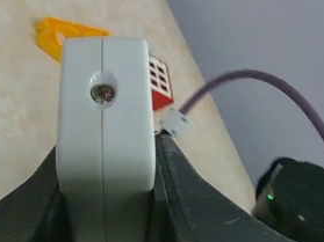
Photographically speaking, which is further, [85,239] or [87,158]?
[85,239]

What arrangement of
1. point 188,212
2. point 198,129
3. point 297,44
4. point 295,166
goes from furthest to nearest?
point 297,44 → point 198,129 → point 295,166 → point 188,212

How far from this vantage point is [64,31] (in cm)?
57.7

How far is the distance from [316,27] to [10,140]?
576 millimetres

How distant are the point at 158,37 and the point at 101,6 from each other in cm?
13.7

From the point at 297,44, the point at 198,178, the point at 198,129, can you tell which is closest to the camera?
the point at 198,178

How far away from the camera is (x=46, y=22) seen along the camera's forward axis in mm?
556

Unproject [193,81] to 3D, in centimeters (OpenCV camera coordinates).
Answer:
(5.1, -6.7, 84.8)

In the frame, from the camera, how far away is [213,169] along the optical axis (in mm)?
786

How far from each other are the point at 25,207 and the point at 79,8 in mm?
581

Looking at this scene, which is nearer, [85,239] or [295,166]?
[85,239]

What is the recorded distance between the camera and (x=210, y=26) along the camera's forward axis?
0.922 m

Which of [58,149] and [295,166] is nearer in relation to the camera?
[58,149]

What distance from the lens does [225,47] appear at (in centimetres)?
91.9

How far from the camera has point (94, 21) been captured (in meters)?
0.663

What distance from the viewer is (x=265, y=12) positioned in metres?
0.876

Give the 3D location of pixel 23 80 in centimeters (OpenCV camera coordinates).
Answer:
(-14.4, -4.2, 50.9)

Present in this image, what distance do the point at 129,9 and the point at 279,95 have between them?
313 millimetres

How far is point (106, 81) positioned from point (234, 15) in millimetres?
825

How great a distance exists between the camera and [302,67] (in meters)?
0.868

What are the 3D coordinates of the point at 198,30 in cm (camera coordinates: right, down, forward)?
(6.4, -16.6, 91.4)

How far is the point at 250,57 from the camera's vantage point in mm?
903
